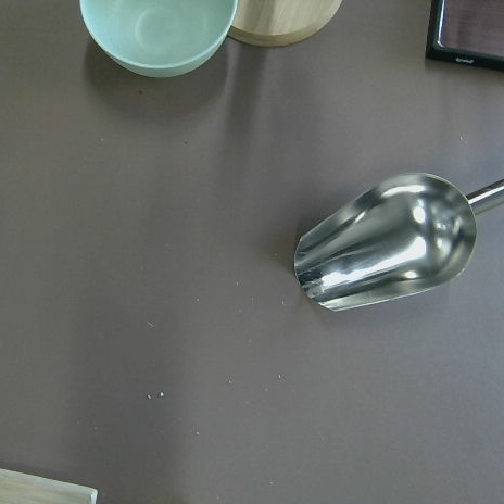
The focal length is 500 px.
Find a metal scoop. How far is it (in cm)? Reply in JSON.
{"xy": [399, 240], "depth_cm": 42.1}
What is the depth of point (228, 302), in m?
0.443
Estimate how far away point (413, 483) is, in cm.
41.8
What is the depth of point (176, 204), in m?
0.456
